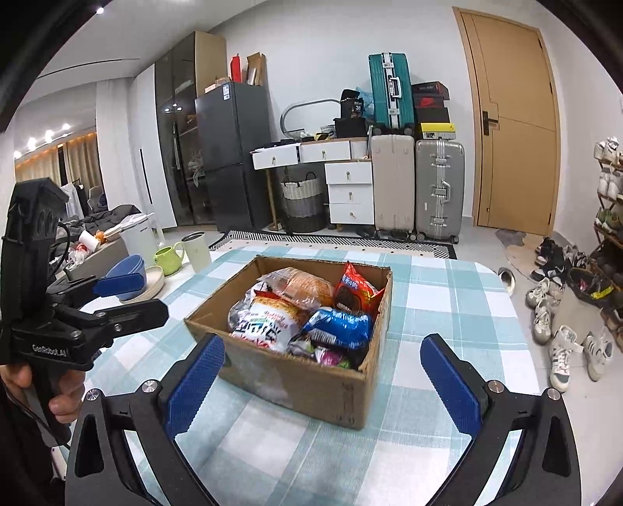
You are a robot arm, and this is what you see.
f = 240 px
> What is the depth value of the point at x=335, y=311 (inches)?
9.2 in, roughly.
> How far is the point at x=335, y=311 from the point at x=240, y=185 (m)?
2.616 m
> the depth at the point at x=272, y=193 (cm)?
Depth: 261.9 cm.
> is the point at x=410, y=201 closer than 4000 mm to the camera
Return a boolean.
True
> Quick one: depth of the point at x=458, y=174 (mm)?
1631 mm or so.
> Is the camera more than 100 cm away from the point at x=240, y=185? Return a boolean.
True
